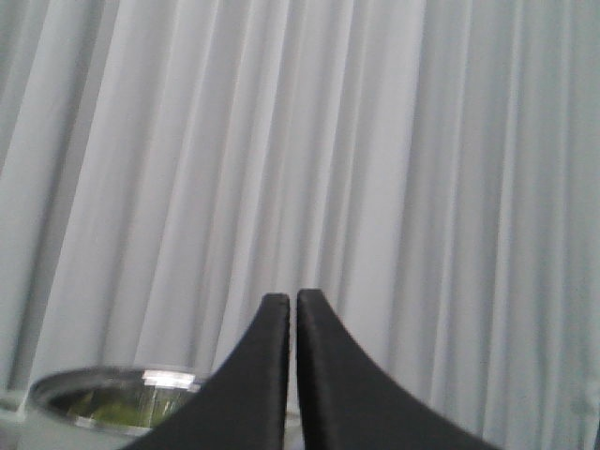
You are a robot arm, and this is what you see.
The camera sees point column 314, row 128 at a depth of 88.9 cm.
Looking through the camera, point column 317, row 224 is about 83.6 cm away.
The depth of point column 152, row 260 is 77.5 cm.
